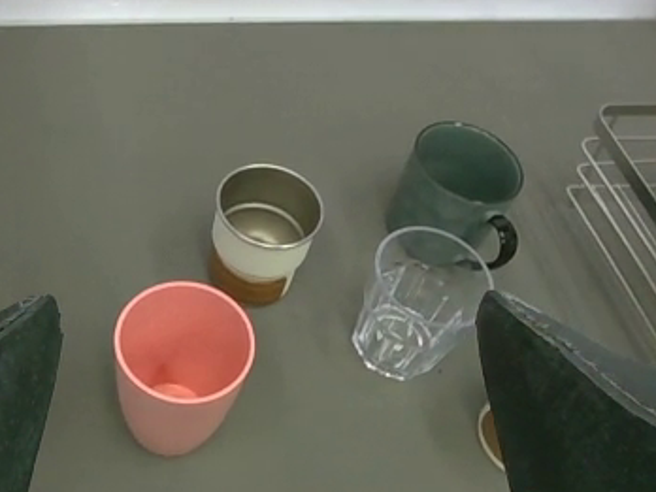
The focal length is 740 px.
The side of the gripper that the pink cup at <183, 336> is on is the left.
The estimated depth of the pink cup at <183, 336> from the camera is 0.47 m.
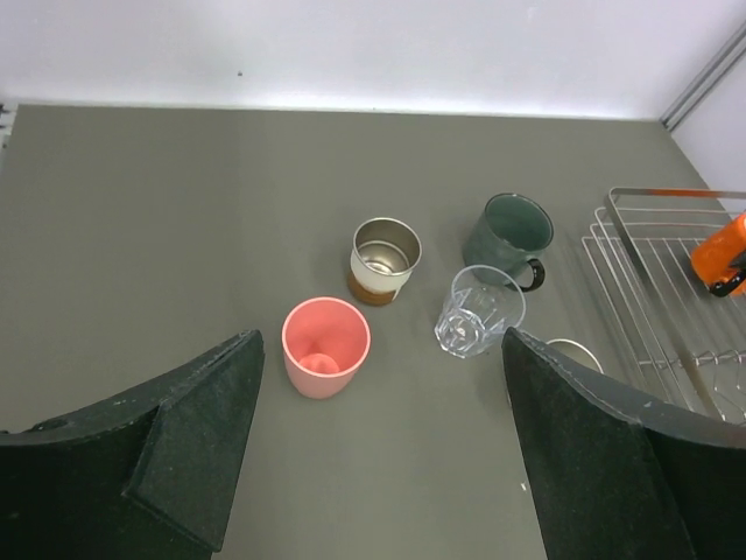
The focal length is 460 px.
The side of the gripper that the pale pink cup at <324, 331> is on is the left.
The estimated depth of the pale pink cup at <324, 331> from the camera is 0.47 m.
